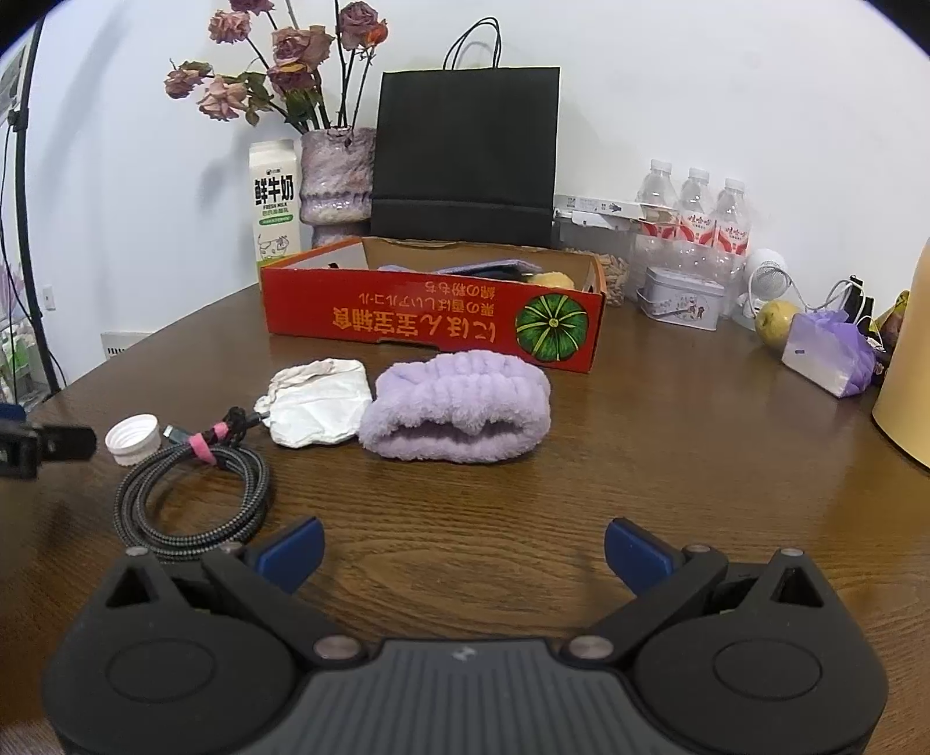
1. From the viewpoint of someone standing in front of the camera but facing toward the lens, on which side, left or right, does the white pouch sit relative to the lilac headband?
right
2. Is more or less of the white pouch found on the photo's left half than on its right half?
more
